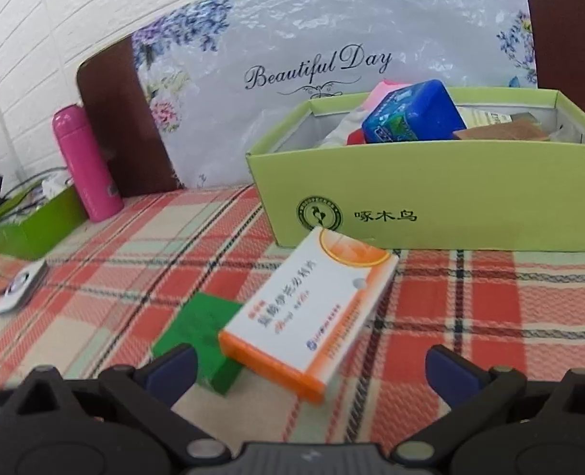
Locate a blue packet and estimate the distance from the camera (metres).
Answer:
(415, 112), 0.223 metres

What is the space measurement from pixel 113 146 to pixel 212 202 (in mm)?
252

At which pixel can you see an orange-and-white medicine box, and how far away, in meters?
(309, 318), 0.197 meters

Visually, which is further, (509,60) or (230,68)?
(230,68)

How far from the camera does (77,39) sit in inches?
17.80

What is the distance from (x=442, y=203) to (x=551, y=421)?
19.6 cm

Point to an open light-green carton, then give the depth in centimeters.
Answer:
[444,198], 22.8 centimeters

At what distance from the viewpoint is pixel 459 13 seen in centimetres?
27.5

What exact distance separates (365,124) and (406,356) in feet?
0.56

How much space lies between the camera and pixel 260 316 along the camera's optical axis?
0.647 ft

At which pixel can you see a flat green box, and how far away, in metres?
(204, 333), 0.219 metres

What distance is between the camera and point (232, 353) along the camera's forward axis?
7.53 inches

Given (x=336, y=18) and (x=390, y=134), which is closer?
(x=390, y=134)

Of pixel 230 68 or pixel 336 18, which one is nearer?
pixel 336 18

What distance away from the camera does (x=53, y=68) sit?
1.642 ft

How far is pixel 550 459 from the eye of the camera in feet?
0.13

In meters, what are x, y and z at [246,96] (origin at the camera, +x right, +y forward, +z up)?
(-0.056, 0.408, 0.171)

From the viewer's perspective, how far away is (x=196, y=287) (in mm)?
294

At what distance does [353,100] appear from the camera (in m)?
0.36

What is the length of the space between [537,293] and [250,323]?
0.18m

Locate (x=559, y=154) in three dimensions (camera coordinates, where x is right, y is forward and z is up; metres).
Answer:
(0.167, 0.175, 0.056)
